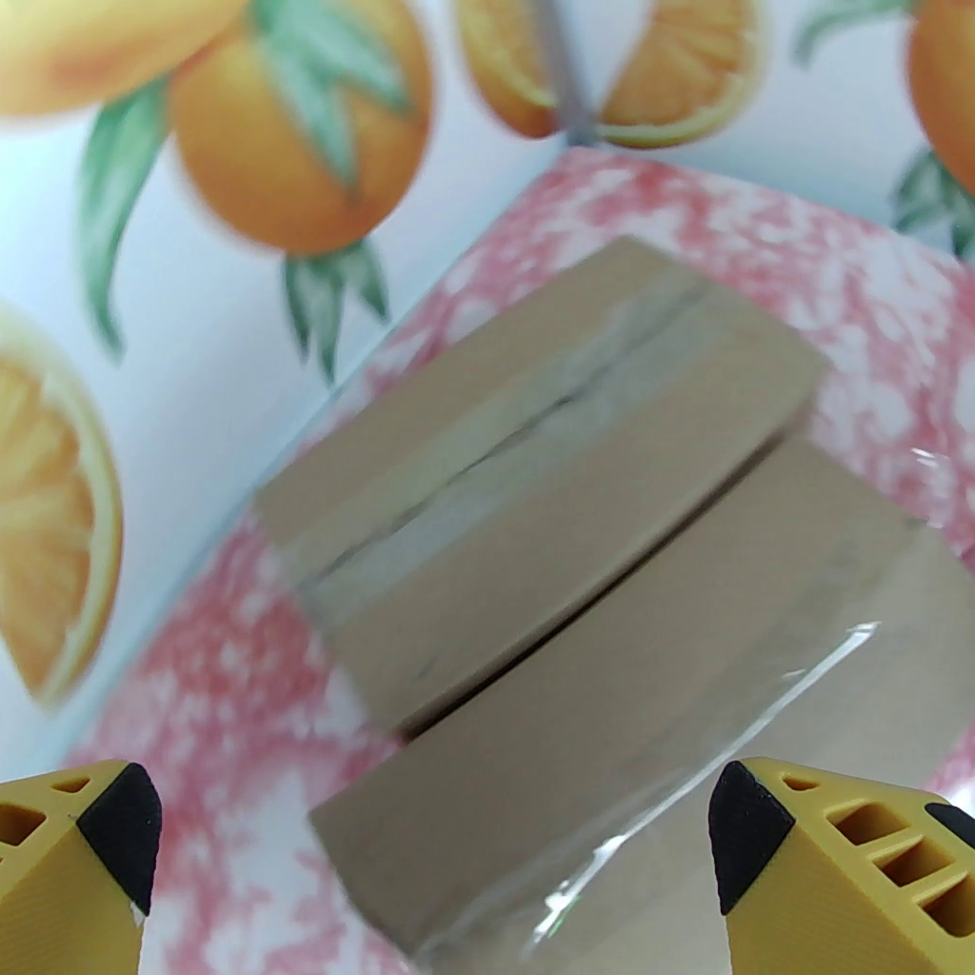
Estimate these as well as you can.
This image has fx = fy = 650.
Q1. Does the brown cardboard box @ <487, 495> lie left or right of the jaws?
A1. right

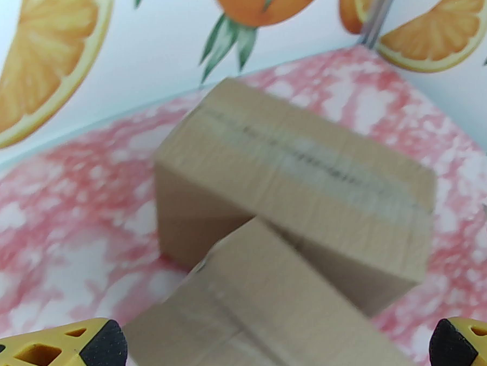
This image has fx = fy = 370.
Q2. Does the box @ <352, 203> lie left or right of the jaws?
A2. right

